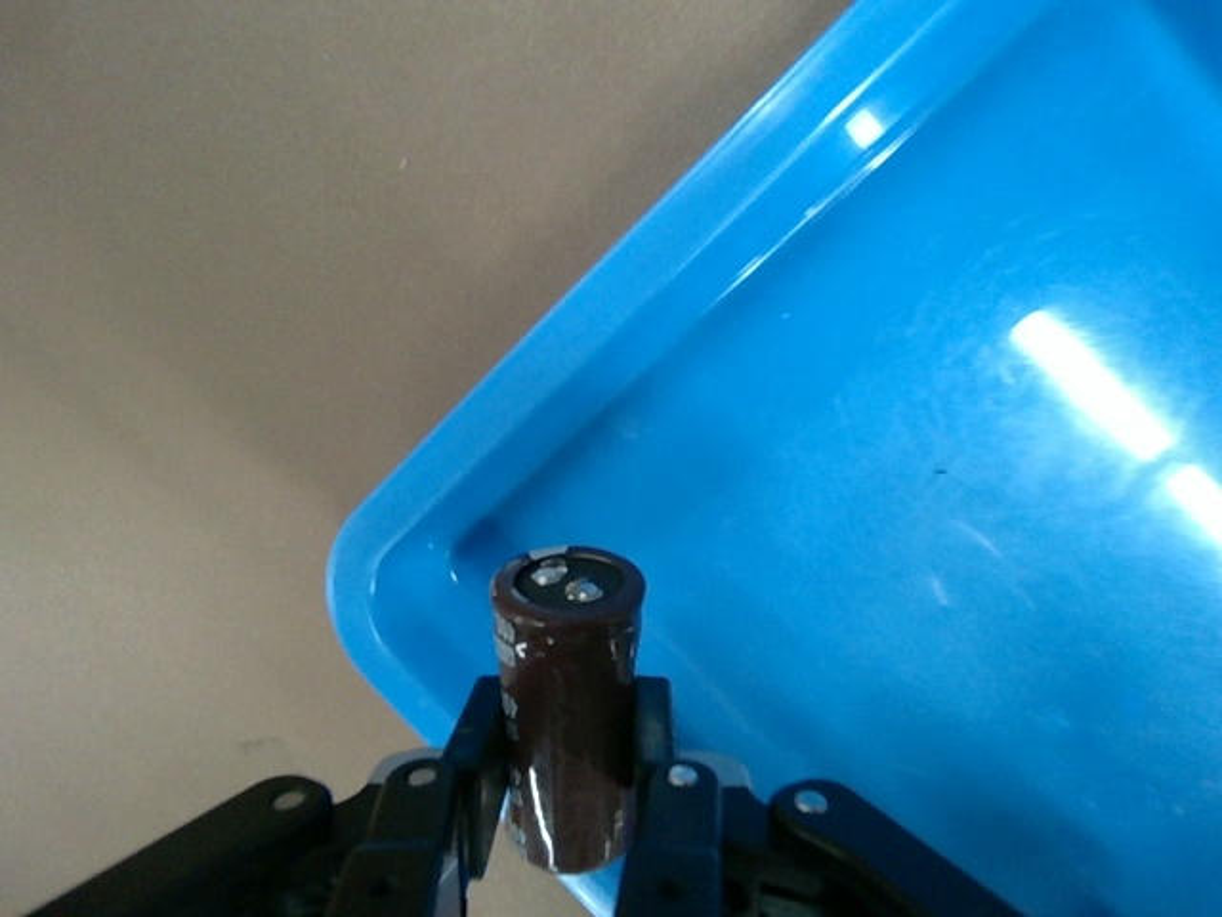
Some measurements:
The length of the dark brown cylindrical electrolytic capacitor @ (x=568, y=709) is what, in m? I'd say 0.065 m.
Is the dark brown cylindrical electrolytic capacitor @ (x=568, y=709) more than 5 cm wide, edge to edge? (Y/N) N
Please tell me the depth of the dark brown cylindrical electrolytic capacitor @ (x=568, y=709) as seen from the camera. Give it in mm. Looks like 135 mm.
